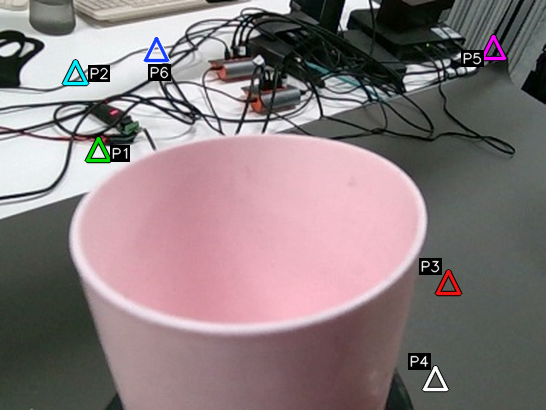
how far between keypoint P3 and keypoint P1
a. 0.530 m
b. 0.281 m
a
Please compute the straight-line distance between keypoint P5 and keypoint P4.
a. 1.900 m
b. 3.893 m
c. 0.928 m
c
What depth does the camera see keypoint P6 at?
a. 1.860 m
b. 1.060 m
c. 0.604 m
b
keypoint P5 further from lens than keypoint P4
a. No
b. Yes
b
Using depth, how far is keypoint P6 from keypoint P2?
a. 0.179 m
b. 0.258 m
a
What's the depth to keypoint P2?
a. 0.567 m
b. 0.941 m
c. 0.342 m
b
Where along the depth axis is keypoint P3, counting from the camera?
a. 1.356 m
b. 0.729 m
b
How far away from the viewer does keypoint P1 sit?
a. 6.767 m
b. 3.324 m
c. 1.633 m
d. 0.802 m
d
